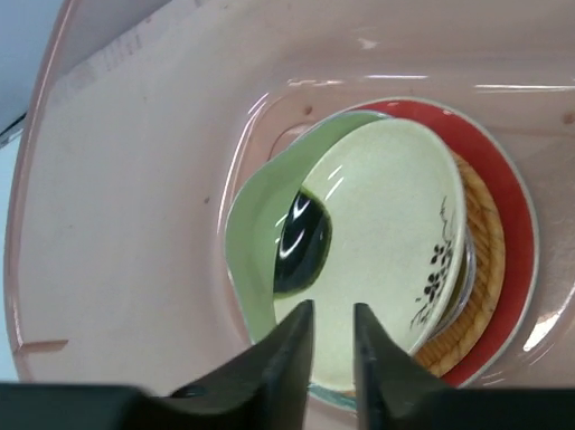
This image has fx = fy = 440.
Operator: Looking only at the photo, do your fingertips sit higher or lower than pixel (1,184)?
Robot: lower
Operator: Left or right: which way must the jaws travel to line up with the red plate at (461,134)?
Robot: right
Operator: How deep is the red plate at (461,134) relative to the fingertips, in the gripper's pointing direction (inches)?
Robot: 6 inches
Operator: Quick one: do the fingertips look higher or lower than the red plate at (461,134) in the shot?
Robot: lower
